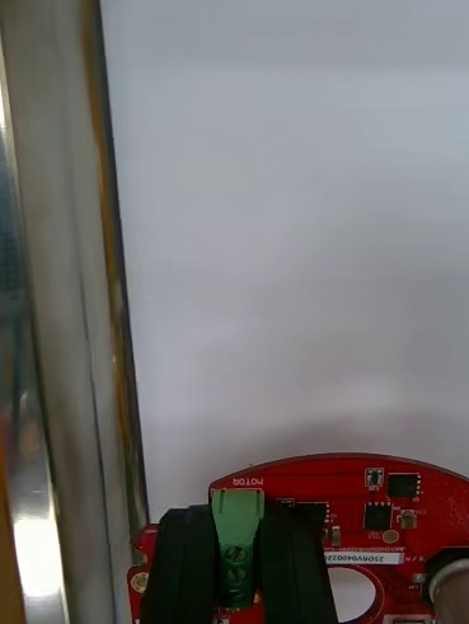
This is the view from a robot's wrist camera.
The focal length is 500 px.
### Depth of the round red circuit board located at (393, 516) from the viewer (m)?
It's roughly 0.113 meters from the lens.

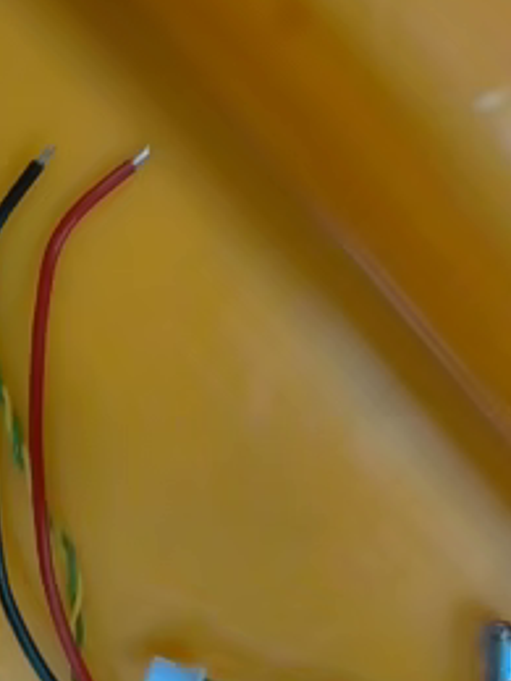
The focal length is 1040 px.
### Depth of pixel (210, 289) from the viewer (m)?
It's roughly 0.145 meters from the lens.

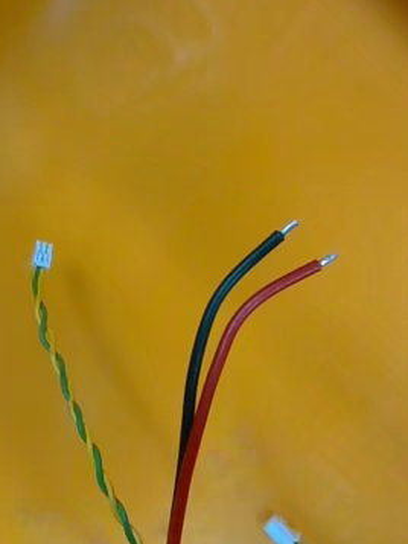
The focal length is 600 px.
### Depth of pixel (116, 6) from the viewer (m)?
It's roughly 0.132 meters from the lens.

